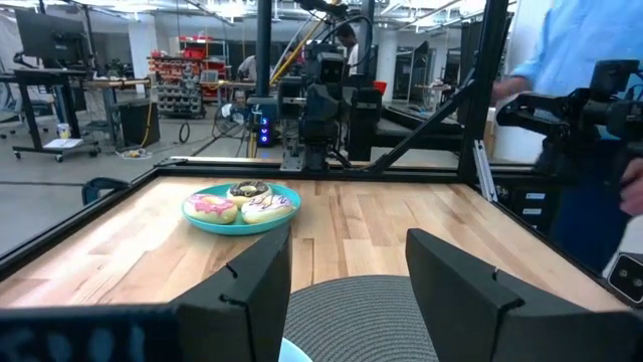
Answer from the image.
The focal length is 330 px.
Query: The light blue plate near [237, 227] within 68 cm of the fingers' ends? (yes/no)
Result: yes
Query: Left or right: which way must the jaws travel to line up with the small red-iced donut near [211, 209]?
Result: left
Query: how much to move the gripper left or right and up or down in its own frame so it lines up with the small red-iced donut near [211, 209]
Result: left 6.7 in, down 5.2 in
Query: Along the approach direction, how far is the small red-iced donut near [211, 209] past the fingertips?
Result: roughly 12.5 in
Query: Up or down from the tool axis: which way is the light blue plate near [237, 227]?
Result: down
